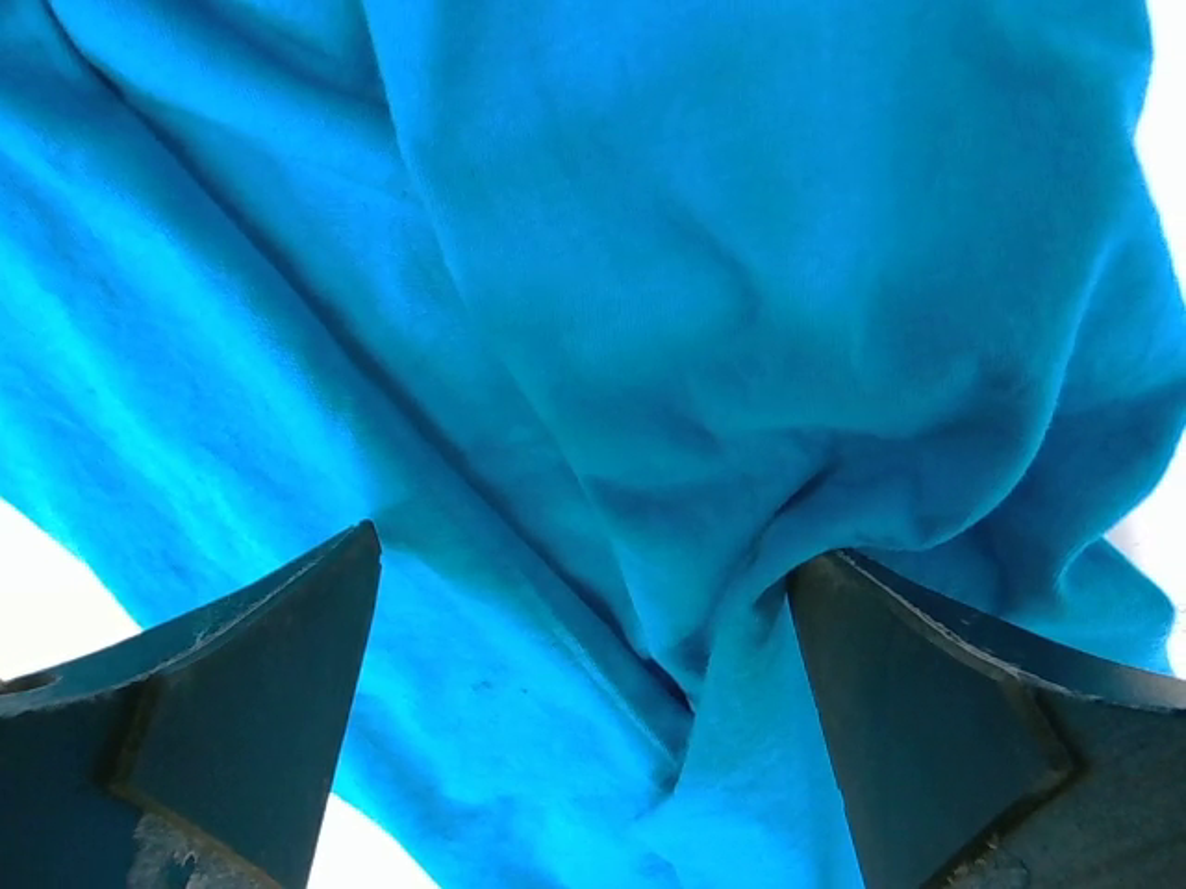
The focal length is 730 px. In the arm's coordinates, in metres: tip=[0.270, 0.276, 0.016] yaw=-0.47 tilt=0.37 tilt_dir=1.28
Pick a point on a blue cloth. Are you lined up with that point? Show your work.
Blue cloth: pixel (653, 304)
Where the gripper would land: (580, 543)
Offset right in the picture ≈ 0.012 m
Offset up in the picture ≈ 0.053 m
Picture right, in the arm's axes = (cos(yaw), sin(yaw)) = (cos(-0.47), sin(-0.47)) = (0.892, -0.453)
Picture up, in the arm's axes = (-sin(yaw), cos(yaw)) = (0.453, 0.892)
Move = offset right * picture right + offset up * picture up = 0.012 * (0.892, -0.453) + 0.053 * (0.453, 0.892) = (0.035, 0.042) m
Goal = tip + move = (0.270, 0.276) + (0.035, 0.042) = (0.305, 0.318) m
Distance to move = sqrt(0.035^2 + 0.042^2) = 0.055 m
Lined up (within 0.02 m)? 0.055 >= 0.02, so no
